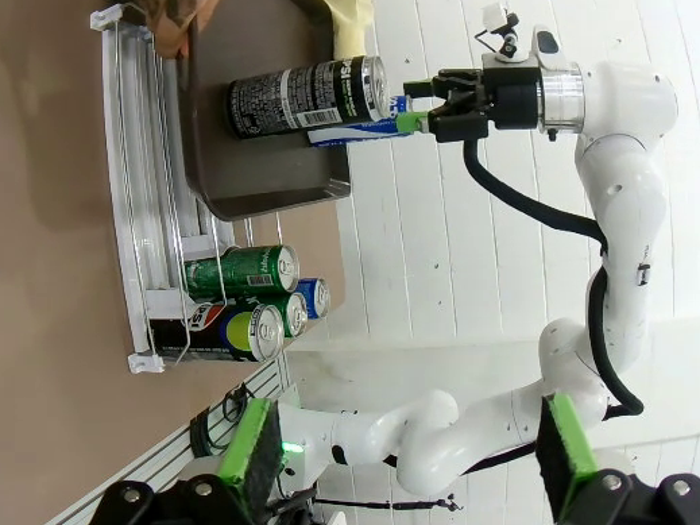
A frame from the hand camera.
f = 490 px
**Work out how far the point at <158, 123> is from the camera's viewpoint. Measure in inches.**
Approx. 20.1 in

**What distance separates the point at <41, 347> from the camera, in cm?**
Approx. 35.5 cm

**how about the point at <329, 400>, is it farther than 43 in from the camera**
Yes

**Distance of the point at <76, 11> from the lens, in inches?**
Approx. 15.3 in

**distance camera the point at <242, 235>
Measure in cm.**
Approx. 69.5 cm

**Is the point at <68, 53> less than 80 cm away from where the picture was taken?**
Yes

